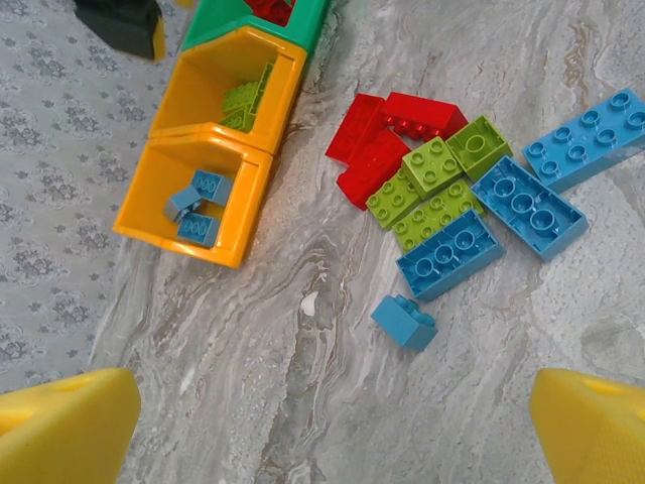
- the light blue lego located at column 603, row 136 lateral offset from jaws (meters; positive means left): -0.157
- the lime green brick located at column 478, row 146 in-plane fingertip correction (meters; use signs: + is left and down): -0.103, -0.013
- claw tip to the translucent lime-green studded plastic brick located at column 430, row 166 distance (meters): 0.219
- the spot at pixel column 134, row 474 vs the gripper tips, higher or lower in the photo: lower
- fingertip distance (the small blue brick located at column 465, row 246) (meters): 0.194
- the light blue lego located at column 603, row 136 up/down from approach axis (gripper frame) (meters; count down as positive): -0.029
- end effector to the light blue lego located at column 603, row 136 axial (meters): 0.164
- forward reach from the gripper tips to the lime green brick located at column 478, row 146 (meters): 0.213
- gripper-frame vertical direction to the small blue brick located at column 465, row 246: down
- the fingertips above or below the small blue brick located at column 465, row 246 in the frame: below
